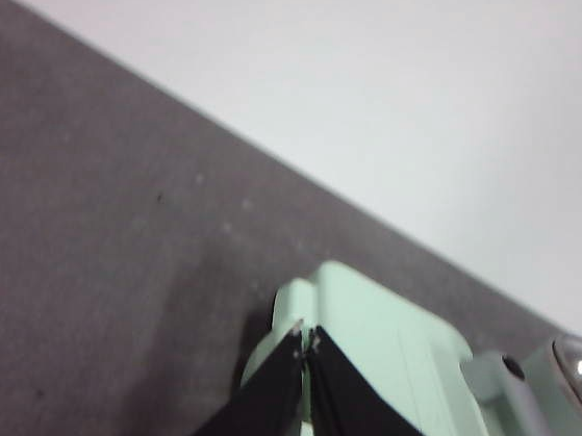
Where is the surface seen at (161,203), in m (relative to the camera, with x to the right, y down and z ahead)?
(-0.127, -0.014, 0.471)

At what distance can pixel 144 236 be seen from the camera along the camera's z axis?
41.8 centimetres

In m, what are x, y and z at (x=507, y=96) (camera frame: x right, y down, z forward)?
(0.324, -0.182, 0.704)

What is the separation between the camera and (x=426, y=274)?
2.380 feet

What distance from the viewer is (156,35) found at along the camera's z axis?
0.669 meters

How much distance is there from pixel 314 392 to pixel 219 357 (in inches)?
10.69

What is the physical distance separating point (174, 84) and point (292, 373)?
26.36 inches

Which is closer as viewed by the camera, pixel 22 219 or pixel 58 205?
pixel 22 219

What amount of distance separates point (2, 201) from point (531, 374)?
16.99 inches

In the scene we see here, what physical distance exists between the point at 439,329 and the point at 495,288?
0.518 m

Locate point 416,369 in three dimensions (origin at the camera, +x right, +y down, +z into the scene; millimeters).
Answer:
(91, 110, 336)

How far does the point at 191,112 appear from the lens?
0.685 metres

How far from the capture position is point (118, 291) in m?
0.354

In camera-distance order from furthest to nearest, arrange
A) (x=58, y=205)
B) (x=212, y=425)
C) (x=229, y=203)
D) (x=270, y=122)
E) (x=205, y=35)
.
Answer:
(x=270, y=122) → (x=205, y=35) → (x=229, y=203) → (x=58, y=205) → (x=212, y=425)

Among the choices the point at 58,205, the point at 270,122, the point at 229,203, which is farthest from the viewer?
the point at 270,122

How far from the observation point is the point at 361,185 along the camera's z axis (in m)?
0.779

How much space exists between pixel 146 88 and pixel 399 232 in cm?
45.3

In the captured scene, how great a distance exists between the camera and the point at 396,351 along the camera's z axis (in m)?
0.340

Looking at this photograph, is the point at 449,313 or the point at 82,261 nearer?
the point at 82,261

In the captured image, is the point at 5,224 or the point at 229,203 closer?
the point at 5,224

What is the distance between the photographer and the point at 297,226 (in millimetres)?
601

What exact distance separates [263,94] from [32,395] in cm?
53.7

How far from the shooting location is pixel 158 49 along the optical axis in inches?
26.69
